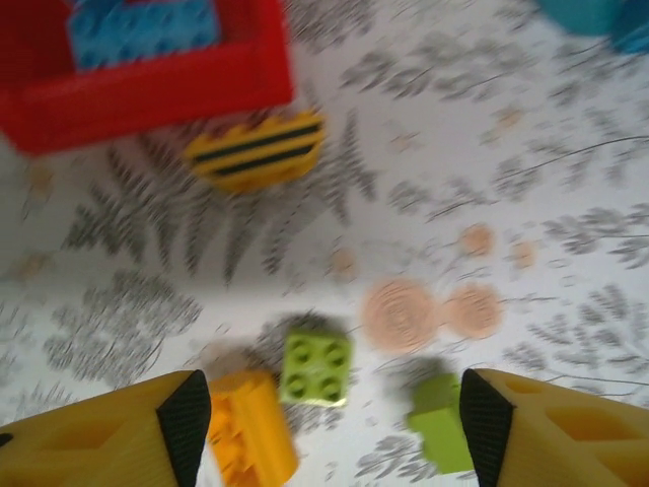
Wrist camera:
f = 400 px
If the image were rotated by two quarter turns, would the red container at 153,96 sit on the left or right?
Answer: right
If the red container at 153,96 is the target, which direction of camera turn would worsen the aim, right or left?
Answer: right
